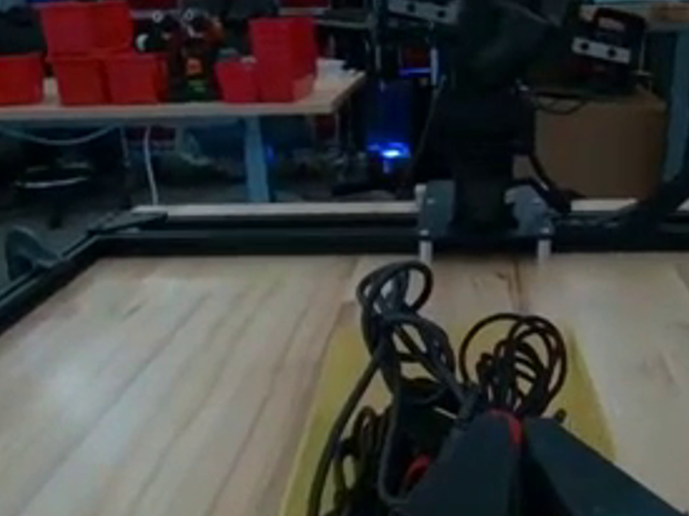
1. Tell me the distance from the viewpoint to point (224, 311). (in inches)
Roughly 24.6 inches from the viewpoint.
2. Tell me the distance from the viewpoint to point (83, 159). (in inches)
Roughly 177.1 inches from the viewpoint.
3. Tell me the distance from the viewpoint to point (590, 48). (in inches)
Roughly 21.7 inches from the viewpoint.
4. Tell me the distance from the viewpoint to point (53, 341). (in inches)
Roughly 23.2 inches from the viewpoint.
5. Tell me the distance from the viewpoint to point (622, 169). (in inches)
Roughly 92.0 inches from the viewpoint.
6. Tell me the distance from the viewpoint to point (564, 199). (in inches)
Roughly 31.0 inches from the viewpoint.
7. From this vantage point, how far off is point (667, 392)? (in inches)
Estimated at 18.8 inches.
